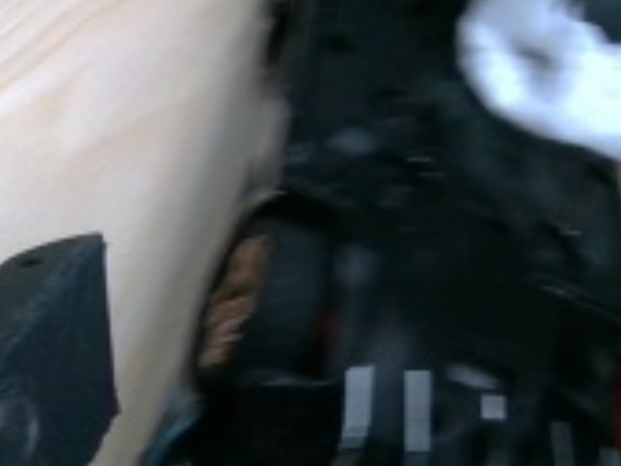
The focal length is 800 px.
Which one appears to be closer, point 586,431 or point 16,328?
point 16,328

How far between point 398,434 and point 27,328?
1.50 inches

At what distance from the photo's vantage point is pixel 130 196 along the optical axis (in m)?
0.15

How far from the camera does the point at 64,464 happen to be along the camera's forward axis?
2.93 inches

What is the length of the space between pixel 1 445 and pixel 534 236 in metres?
0.08

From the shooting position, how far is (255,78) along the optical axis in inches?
6.67

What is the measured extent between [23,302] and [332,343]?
0.114 ft

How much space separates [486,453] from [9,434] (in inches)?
2.10

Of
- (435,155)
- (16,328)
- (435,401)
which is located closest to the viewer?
(16,328)

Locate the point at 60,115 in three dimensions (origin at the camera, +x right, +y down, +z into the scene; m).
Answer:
(-0.047, -0.022, 0.153)

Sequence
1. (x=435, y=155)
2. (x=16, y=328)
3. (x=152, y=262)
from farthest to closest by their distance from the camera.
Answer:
(x=152, y=262)
(x=435, y=155)
(x=16, y=328)

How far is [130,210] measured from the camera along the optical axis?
145 millimetres

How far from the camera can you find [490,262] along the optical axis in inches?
4.28

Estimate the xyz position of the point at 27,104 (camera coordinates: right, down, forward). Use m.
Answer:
(-0.054, -0.024, 0.152)

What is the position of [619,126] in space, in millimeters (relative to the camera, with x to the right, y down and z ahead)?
(49, -17, 126)

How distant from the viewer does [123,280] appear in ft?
0.45

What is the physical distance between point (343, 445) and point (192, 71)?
0.11 metres

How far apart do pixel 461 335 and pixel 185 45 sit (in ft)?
0.32

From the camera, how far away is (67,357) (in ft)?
0.25

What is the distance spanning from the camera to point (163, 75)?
0.16 meters

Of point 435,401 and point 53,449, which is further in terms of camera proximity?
point 435,401

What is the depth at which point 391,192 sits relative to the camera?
11.0 cm
